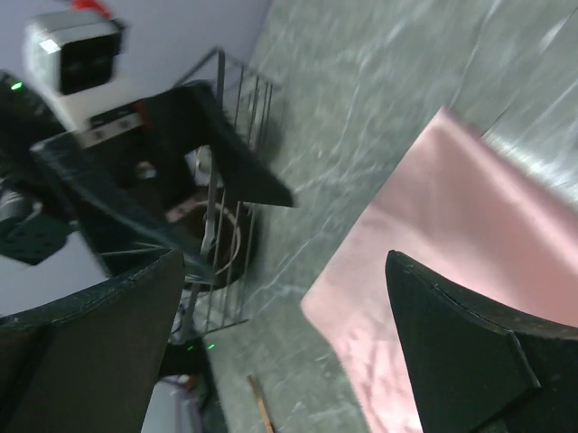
Question: From the tips of the fingers, how far is it to the pink napkin seen at <454, 207>, in centimetres? Format: JSON
Answer: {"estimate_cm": 19.5}

